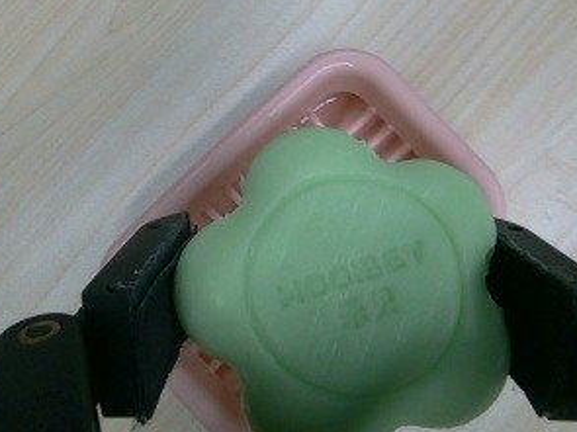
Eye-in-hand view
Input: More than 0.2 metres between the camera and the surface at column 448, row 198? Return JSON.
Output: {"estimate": false}
